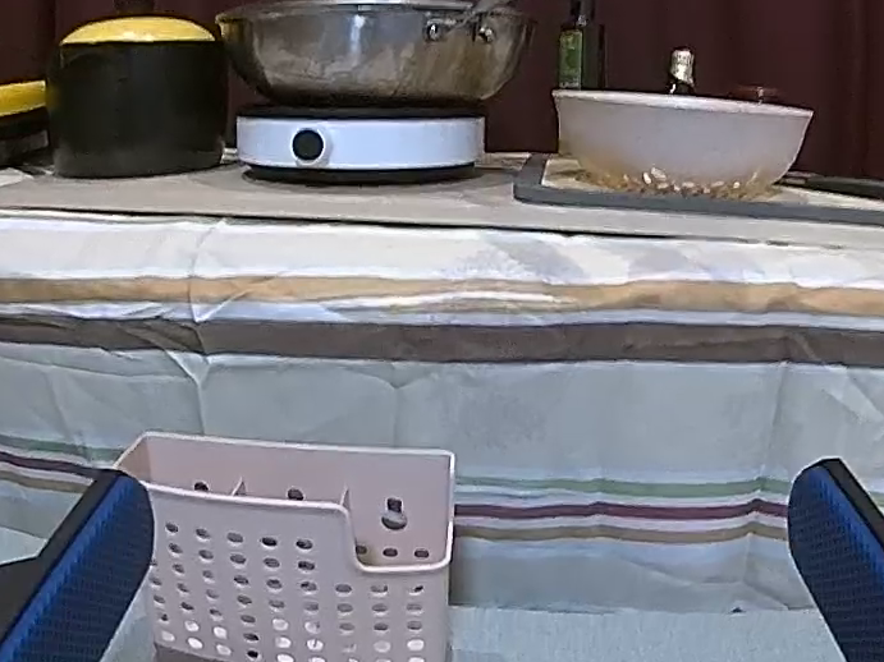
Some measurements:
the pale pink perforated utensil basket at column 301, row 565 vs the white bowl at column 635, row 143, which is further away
The white bowl.
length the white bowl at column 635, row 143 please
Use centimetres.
Roughly 20.8 cm.
